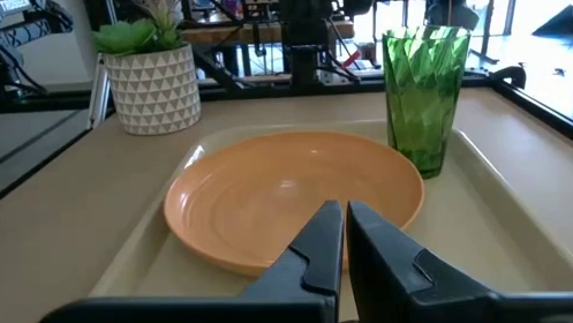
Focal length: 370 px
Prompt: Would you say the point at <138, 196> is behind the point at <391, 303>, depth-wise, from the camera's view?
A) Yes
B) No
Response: A

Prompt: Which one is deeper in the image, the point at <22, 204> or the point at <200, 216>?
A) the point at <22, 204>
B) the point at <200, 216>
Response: A

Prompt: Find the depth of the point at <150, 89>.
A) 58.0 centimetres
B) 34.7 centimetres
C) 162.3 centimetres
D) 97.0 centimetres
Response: A

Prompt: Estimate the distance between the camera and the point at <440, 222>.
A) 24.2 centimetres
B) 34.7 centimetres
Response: B

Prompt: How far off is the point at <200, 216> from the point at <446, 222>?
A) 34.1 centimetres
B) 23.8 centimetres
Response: B

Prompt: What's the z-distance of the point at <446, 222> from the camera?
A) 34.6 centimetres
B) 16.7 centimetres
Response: A

